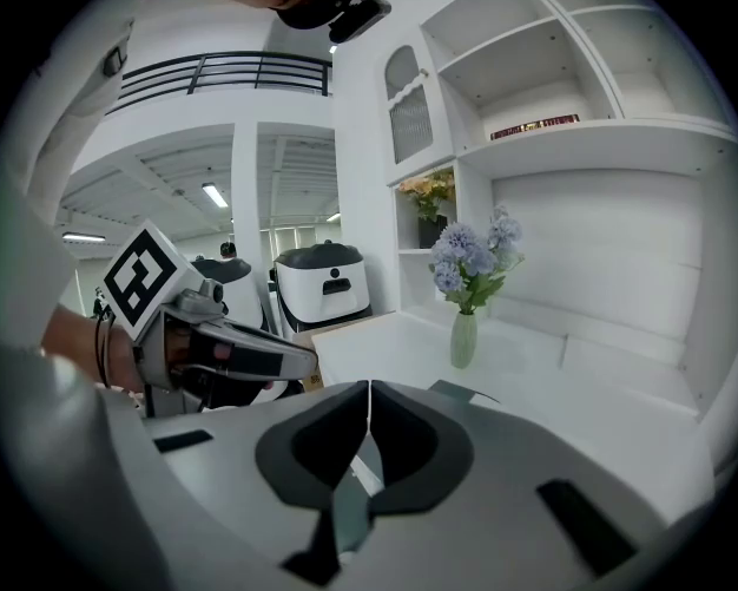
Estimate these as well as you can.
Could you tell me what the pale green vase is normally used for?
Holding flowers
Looking at this photo, what's the depth of the point at <381, 363> (centimeters)? Return JSON.
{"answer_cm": 41.4}
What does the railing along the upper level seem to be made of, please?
It seems to be made of black-painted metal.
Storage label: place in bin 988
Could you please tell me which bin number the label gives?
Bin 988
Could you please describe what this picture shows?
A fisheye view past a gripper shows a white desk with shelves, artificial-looking flowers in a vase, and a person's hand wearing a device with a black-and-white marker.
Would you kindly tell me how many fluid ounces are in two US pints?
Two US pints equal 32 US fluid ounces.
Say the depth of the point near <463, 393>. (in centimeters) Return JSON.
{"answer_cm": 28.8}
